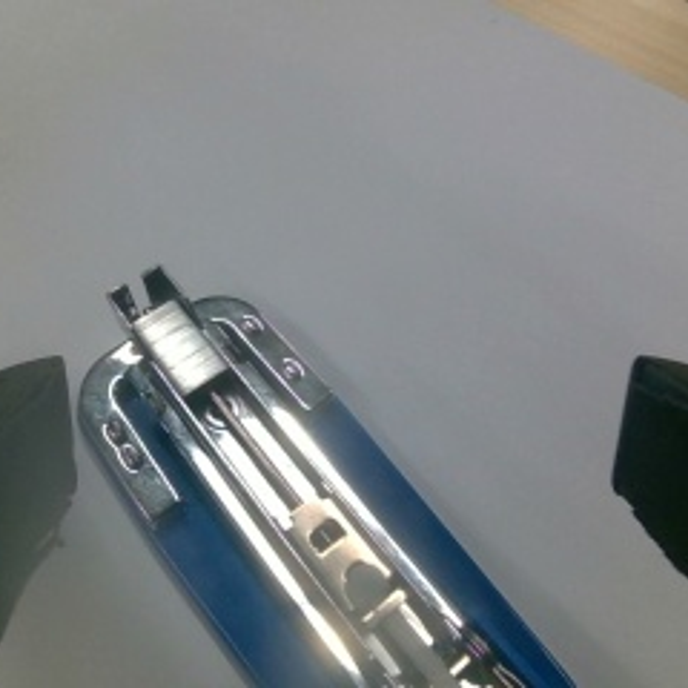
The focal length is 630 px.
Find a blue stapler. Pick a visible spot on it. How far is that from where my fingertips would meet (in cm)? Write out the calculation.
Where the fingertips would meet: at (337, 379), depth ≈ 11.2 cm
Blue stapler: at (336, 589), depth ≈ 11.3 cm
Forward = object depth - fingertip depth = 11.3 - 11.2 = 0.1 cm
Right of the fingertips ≈ 0.0 cm
Down from the fingertips ≈ 3.8 cm
Straight-line distance = √(forward² + right² + down²) = √(0.1² + 0.0² + 3.8²) = 3.8 cm
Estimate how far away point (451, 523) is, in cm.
14.9
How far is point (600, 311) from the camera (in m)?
0.18
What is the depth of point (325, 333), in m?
0.18
